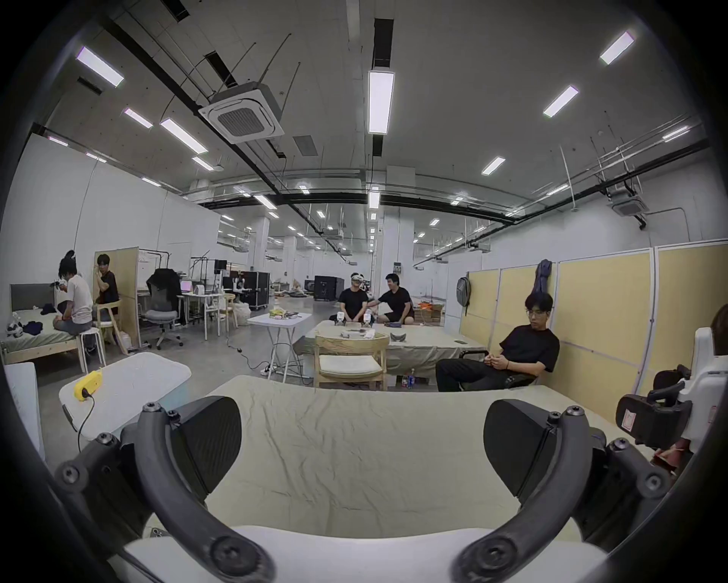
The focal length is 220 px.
Q: Need depth of the spot at pixel (240, 133) from the camera. Reply in plain English.
A: 2.34 meters, roughly.
Q: How much extra distance from the camera does the spot at pixel (234, 171) have compared with the spot at pixel (416, 341)? Reply in plain English.
A: The gap is 3.74 meters.
Q: What's the range from the camera to the spot at pixel (462, 126)? Reply in plain English.
A: Close to 3.94 meters.
Q: Give me the range from the camera to the spot at pixel (292, 431). Reply in plain English.
A: It's roughly 0.69 meters from the lens.
Q: Please verify whether the lens is less than 4 meters from the spot at pixel (347, 178). Answer yes or no.
A: no
